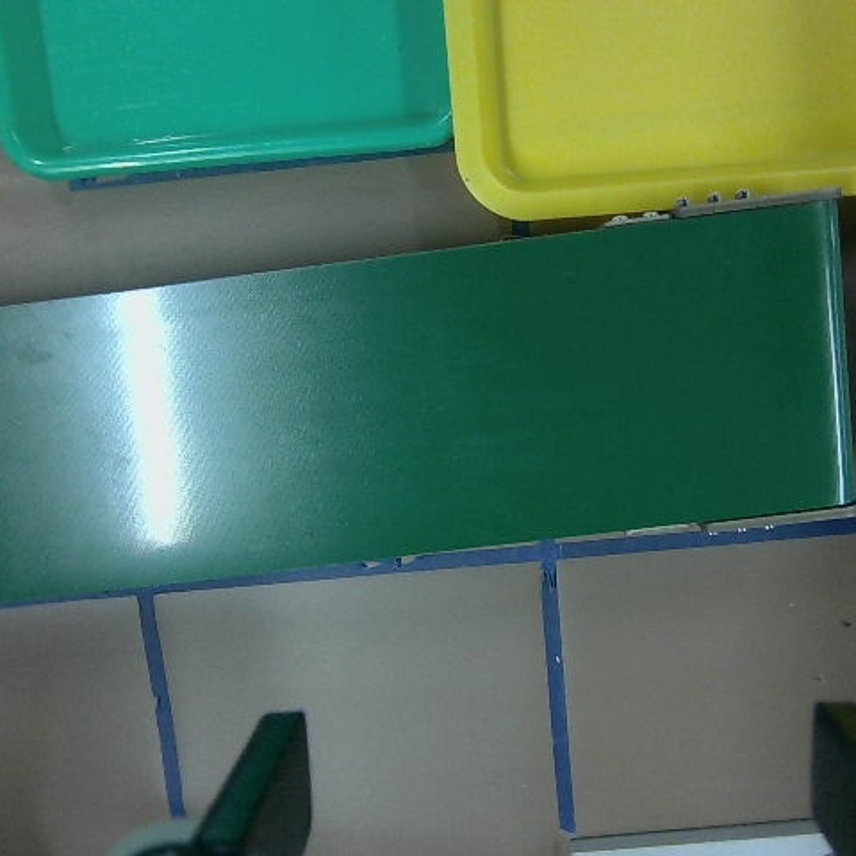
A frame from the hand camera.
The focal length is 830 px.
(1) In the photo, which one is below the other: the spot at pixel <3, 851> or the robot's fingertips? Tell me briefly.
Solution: The spot at pixel <3, 851> appears below the robot's fingertips in the photo.
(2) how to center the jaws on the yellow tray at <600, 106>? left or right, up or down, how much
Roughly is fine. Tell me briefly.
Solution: That's 0.04 metres to the right and 0.20 metres up.
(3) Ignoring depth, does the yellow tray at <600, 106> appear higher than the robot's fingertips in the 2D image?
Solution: Yes.
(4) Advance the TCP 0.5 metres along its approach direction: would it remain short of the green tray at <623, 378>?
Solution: No.
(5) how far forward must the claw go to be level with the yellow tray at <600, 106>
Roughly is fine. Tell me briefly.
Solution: Approx. 0.32 metres.
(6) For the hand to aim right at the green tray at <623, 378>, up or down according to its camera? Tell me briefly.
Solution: Nudge it up.
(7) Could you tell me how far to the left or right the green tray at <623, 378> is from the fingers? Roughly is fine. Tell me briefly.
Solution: 0.05 metres to the right, more or less.
